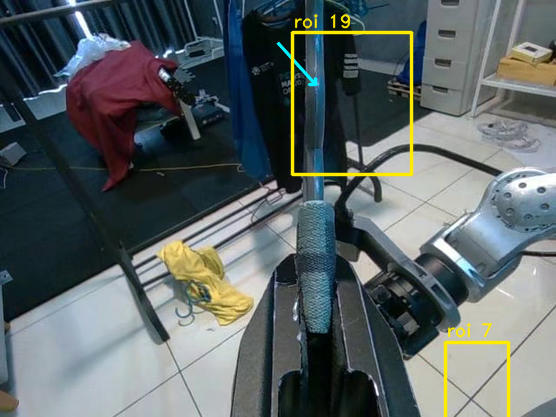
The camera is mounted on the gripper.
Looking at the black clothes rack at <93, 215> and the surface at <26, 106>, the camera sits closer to the surface at <26, 106>.
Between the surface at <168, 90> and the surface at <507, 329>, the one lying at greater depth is the surface at <168, 90>.
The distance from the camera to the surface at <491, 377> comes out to 31 inches.
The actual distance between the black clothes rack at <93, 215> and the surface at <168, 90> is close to 35 inches.
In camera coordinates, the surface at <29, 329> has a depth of 41 inches.
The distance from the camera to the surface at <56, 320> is 42 inches.
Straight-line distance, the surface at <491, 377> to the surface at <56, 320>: 47 inches.
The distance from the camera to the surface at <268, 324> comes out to 3 inches.
